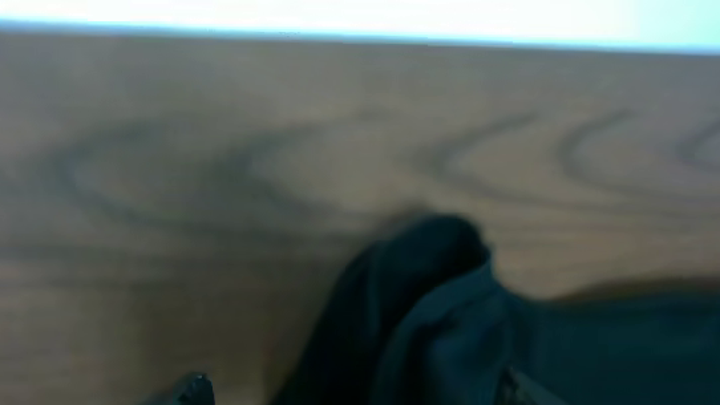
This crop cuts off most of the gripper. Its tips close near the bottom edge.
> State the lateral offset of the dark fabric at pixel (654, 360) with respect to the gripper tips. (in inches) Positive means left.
-6.2
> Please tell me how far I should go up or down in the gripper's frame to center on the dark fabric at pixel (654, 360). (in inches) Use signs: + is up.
-3.1
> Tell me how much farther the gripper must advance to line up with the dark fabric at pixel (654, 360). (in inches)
3.9
